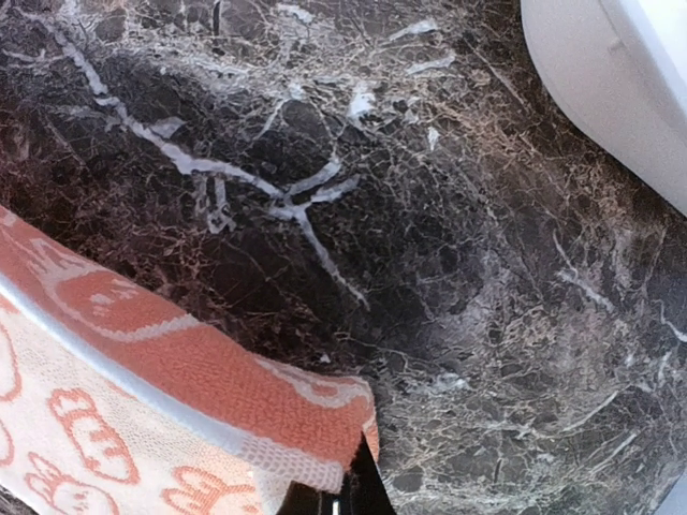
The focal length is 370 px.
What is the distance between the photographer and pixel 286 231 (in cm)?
13.4

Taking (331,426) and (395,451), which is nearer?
(331,426)

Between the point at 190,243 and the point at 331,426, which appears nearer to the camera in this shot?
the point at 331,426

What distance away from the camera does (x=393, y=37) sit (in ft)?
0.42

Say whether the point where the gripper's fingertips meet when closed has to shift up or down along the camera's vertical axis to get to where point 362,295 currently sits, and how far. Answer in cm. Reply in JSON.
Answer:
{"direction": "up", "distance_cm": 3.8}

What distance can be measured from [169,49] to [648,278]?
0.854 ft

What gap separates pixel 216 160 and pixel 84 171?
5.9cm

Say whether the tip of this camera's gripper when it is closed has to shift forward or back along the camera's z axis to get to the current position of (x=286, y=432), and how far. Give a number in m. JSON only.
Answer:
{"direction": "back", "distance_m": 0.022}

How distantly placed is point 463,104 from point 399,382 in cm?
11.7

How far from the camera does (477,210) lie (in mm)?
139

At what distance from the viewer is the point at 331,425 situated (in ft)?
0.26

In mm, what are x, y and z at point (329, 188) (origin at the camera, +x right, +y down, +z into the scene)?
(-2, -26, 133)

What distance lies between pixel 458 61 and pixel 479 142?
0.04 m

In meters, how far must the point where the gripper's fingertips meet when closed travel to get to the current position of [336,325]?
0.05

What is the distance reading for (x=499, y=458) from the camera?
156 mm

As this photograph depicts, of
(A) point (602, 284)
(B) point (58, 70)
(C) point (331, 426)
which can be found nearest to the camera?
(C) point (331, 426)

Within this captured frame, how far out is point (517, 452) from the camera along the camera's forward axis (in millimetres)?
156

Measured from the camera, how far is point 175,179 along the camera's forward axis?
0.421 ft

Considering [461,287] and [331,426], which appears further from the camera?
[461,287]

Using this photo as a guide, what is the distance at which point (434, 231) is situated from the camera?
13.8cm

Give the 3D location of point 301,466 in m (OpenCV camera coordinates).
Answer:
(-0.007, 0.043, 0.068)

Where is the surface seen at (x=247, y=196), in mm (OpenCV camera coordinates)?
(-32, -23, 131)

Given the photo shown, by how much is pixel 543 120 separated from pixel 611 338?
118 mm

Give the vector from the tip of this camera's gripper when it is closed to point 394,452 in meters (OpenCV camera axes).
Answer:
(0.027, 0.036, 0.056)

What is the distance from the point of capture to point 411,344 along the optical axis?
14.3 cm

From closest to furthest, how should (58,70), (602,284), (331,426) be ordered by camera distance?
(331,426)
(58,70)
(602,284)

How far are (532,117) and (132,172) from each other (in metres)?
0.17
